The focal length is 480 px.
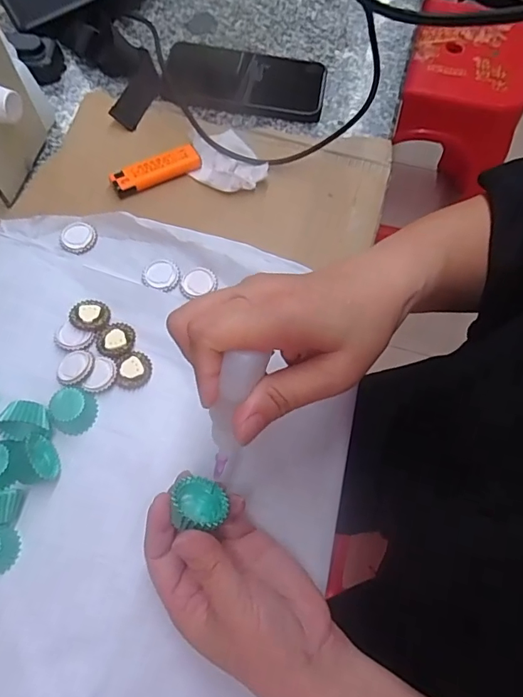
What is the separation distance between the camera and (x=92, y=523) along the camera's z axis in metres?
0.31

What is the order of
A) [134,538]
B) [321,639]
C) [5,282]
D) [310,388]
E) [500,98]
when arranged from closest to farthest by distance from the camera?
1. [310,388]
2. [321,639]
3. [134,538]
4. [5,282]
5. [500,98]

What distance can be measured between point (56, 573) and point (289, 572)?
146 mm

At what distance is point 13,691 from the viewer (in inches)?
10.70

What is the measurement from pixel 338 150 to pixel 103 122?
227 mm

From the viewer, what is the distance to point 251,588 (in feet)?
0.84

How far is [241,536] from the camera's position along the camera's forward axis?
290 millimetres

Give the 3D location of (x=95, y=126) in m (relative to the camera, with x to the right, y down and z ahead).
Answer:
(-0.159, -0.213, 0.457)

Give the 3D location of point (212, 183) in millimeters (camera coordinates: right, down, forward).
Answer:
(-44, -147, 424)

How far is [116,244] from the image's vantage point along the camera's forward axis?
0.39 meters

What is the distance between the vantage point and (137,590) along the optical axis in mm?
295

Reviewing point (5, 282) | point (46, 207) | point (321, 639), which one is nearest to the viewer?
point (321, 639)

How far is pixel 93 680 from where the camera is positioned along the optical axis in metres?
0.28

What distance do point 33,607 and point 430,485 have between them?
0.28 meters

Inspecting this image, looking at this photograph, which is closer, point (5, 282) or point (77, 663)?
point (77, 663)

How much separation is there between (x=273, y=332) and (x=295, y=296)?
0.02m

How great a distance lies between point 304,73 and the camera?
0.49 m

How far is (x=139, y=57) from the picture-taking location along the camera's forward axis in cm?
48.1

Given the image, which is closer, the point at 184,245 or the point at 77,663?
the point at 77,663

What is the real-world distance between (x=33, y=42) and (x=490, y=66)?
80.5 cm

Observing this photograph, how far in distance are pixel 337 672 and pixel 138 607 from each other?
0.12 meters

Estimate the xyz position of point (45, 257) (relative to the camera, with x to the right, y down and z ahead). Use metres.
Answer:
(-0.174, -0.074, 0.385)

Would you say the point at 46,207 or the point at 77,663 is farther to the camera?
the point at 46,207
